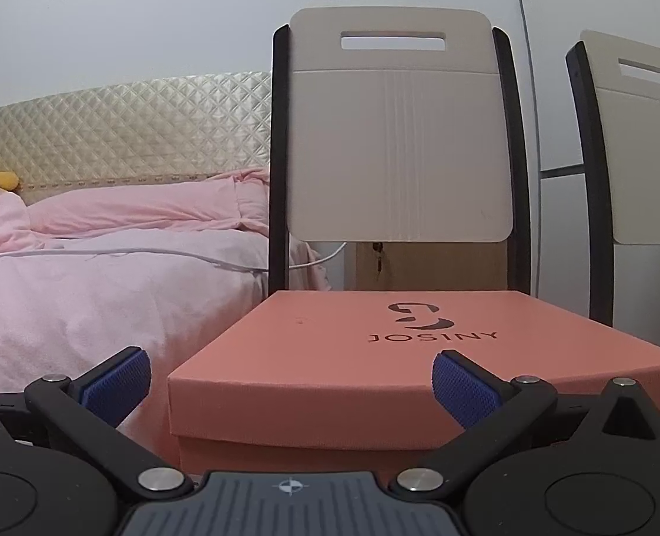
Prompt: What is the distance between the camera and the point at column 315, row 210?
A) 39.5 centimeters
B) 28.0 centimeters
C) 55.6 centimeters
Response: C) 55.6 centimeters

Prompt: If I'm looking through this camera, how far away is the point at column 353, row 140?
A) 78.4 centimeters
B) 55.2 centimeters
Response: B) 55.2 centimeters

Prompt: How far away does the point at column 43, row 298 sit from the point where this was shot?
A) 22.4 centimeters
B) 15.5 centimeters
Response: A) 22.4 centimeters

